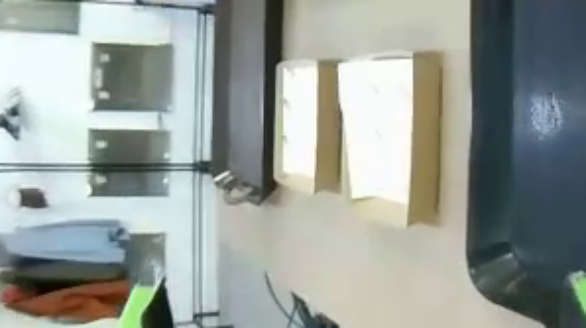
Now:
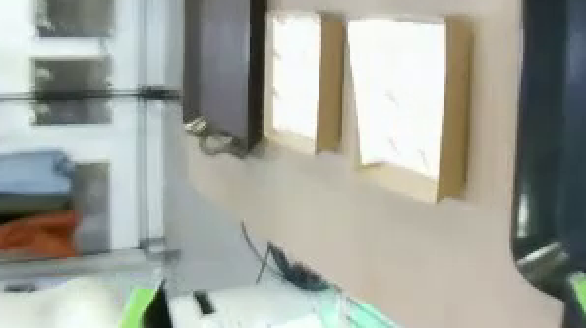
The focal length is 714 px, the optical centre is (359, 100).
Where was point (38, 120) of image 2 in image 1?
[95, 191]
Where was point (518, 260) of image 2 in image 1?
[473, 274]
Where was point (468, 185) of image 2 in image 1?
[440, 211]
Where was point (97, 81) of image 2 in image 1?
[154, 154]
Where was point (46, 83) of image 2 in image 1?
[103, 155]
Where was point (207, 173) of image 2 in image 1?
[233, 224]
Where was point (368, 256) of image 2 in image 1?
[360, 289]
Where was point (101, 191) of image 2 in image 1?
[156, 263]
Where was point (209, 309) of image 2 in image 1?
out of view
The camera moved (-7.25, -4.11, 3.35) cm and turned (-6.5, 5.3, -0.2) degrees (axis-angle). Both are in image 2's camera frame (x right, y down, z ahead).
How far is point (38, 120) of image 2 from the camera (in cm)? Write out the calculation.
In image 1: (95, 191)
Lens distortion: too large to triangulate
Depth ≈ 380.5 cm
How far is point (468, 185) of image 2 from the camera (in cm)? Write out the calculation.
In image 1: (440, 211)
Lens distortion: small
Without the rotation = (440, 211) rotated by (6.5, -5.3, 0.2) degrees = (373, 129)
Parallax in x = 373 - 468 = -95 px
Pixels from centre = 373 - 359 = 14 px
Depth = (focal length · move right - pixels from centre · move ahead) / parallax = (714 · (-7.25) - 14 · 3.35) / (-95) = (-5176.5 - 46.9) / (-95) = -5223.4 / (-95) = 55.0 cm
